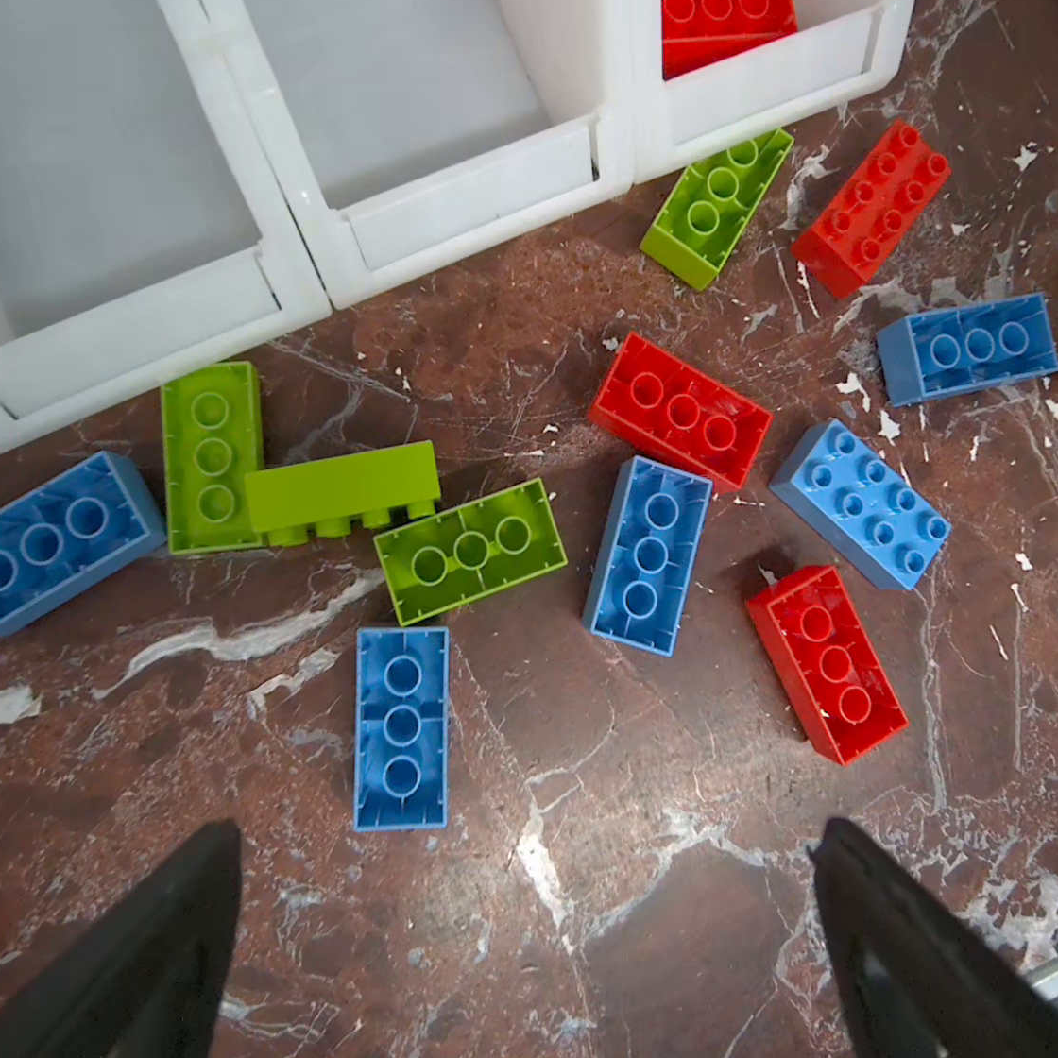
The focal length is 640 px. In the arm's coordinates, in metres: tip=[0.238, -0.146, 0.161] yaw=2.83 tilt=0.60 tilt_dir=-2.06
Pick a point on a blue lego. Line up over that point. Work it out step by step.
Blue lego: pixel (401, 728)
Going straight down, the gripper lands at: (474, 689)
Gap right in the image ≈ -0.027 m
Gap up in the image ≈ -0.010 m
Image right, in the arm's axes = (cos(yaw), sin(yaw)) = (cos(2.83), sin(2.83)) = (-0.952, 0.307)
Image up, in the arm's axes = (-sin(yaw), cos(yaw)) = (-0.307, -0.952)
Move = gap right × image right + gap up × image up = -0.027 × (-0.952, 0.307) + (-0.010) × (-0.307, -0.952) = (0.029, 0.001) m
New position = tip + move = (0.238, -0.146) + (0.029, 0.001) = (0.267, -0.145) m
Length of the move = √(0.029² + 0.001²) = 0.029 m
Already lined up (within 0.02 m)? 0.029 ≥ 0.02, so no
